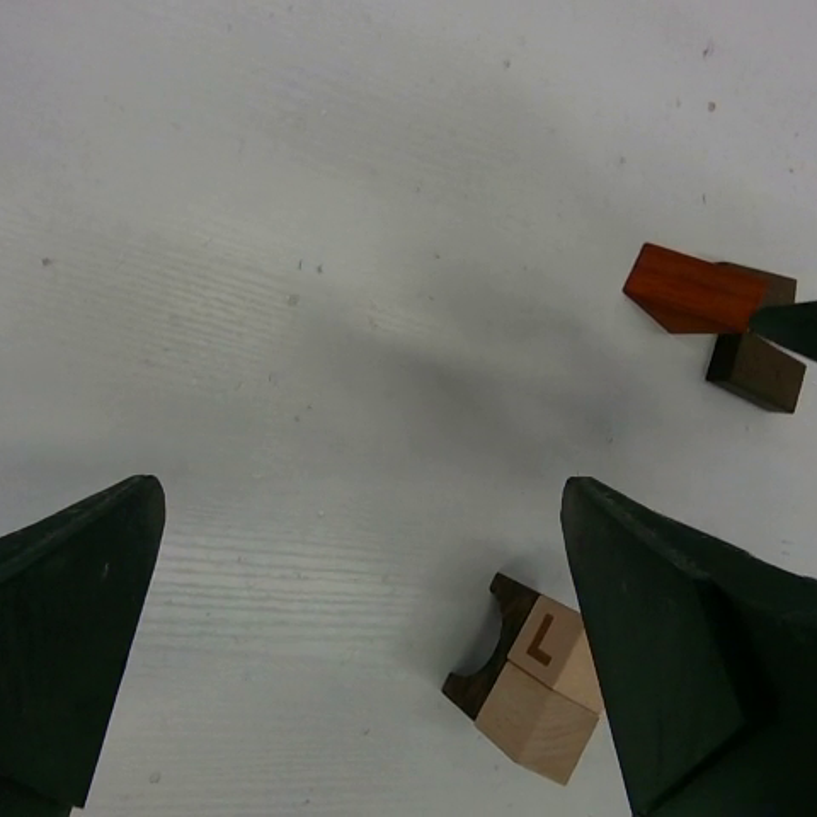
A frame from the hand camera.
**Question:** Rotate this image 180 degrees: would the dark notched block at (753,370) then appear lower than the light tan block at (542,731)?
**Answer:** yes

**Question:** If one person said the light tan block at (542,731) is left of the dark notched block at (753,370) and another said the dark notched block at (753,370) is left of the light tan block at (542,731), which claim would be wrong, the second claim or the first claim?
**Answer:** the second claim

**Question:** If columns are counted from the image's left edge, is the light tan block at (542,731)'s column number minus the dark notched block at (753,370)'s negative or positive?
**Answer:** negative

